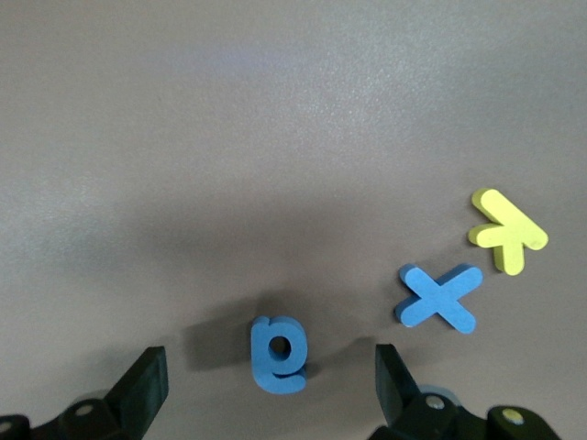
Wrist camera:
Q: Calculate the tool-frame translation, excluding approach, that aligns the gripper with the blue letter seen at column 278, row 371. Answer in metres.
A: right 0.003 meters, then down 0.002 meters
